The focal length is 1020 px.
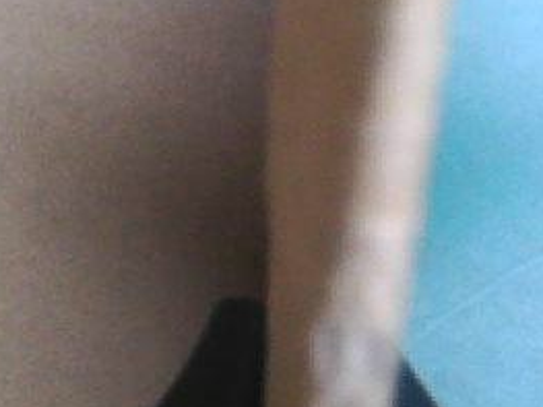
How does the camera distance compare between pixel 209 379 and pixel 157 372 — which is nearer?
pixel 209 379

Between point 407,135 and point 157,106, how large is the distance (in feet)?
0.13

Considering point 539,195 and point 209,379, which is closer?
point 209,379

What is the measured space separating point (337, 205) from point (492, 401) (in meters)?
0.04

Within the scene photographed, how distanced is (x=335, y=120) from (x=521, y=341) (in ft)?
0.16

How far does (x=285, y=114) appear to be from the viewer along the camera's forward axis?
159 millimetres

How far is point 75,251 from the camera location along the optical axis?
16.5cm

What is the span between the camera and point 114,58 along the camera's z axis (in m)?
0.16

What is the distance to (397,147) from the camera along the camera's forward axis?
0.16 m

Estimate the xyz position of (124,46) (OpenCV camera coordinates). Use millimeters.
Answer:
(-23, -24, 157)

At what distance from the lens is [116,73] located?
0.16 metres

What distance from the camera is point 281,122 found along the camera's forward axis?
0.16 meters

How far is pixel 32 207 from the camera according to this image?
0.16 m

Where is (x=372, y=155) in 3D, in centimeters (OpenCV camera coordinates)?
(1.6, -0.7, 16.0)

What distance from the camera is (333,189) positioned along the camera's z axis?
162 mm

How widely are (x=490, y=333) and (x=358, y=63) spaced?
5.0 cm

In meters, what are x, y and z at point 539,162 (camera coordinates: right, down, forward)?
(0.043, -0.007, 0.162)

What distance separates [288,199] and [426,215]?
0.02 m

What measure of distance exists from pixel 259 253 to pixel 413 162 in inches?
1.12

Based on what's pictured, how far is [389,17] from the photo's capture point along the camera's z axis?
0.15 meters
